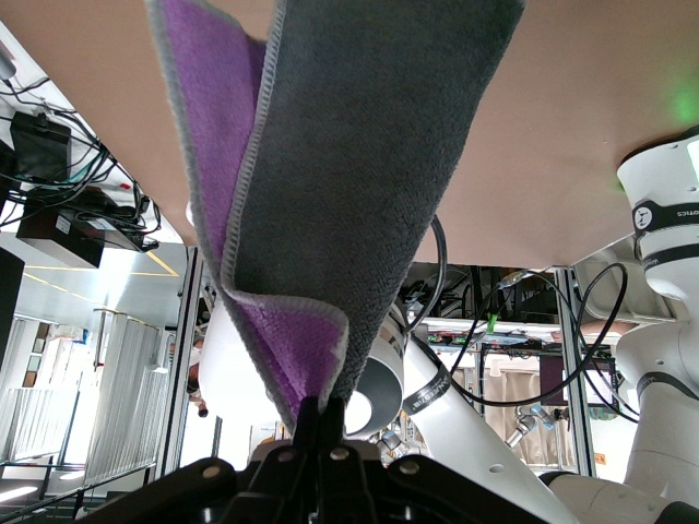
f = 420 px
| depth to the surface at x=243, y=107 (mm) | 165 |
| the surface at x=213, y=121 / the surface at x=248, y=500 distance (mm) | 125 |
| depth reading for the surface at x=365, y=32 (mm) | 164 |
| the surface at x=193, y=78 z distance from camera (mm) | 148 |
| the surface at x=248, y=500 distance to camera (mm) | 91 |
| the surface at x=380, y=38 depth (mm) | 164 |
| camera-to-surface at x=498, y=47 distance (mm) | 160 |
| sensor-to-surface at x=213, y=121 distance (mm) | 155 |
